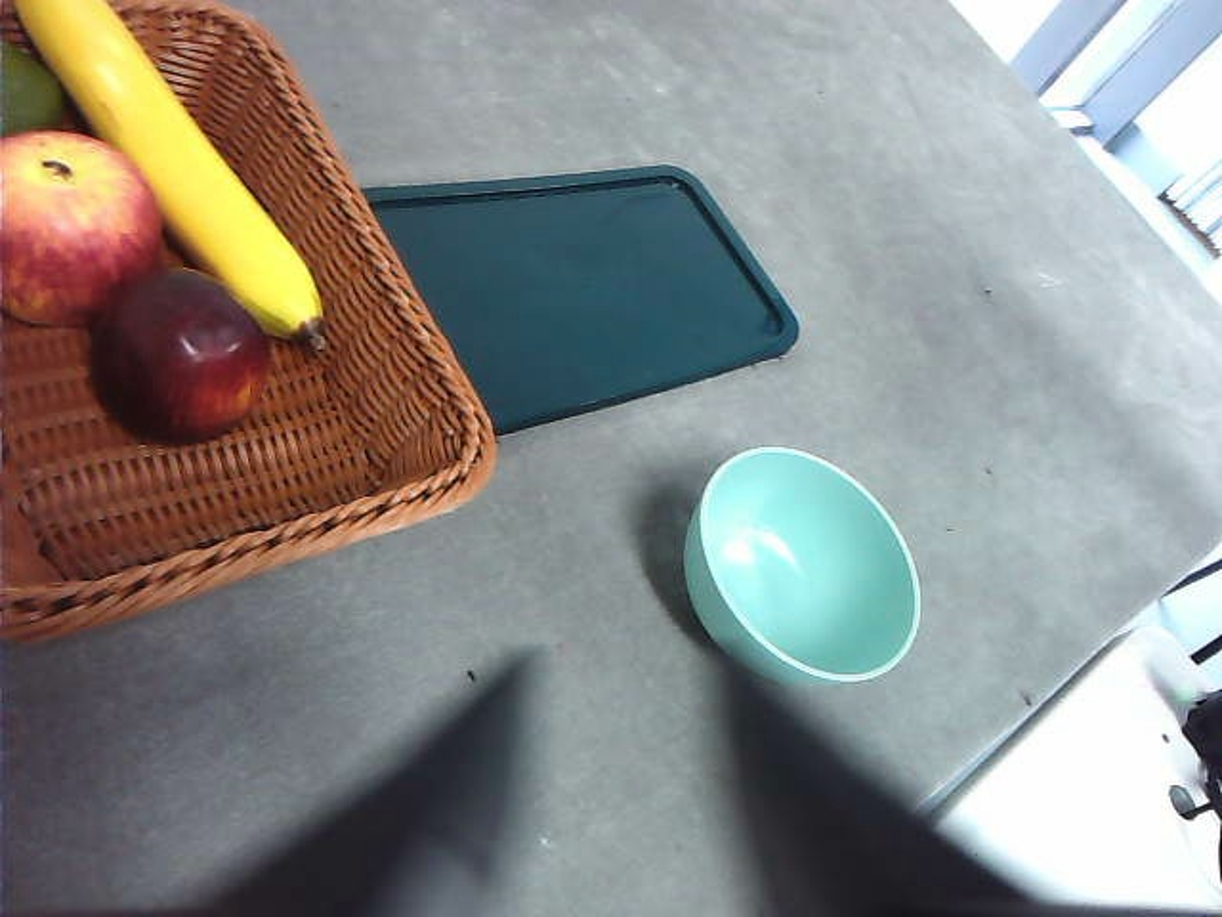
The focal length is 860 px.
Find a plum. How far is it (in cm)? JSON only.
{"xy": [182, 352], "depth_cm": 31.6}
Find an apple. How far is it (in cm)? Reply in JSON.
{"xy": [67, 218], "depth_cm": 31.9}
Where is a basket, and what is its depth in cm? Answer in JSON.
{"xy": [289, 440], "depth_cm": 38.0}
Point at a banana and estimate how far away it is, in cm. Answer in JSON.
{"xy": [182, 161], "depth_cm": 37.8}
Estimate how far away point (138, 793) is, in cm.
29.9
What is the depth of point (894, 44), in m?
0.91
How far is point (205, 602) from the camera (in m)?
0.34
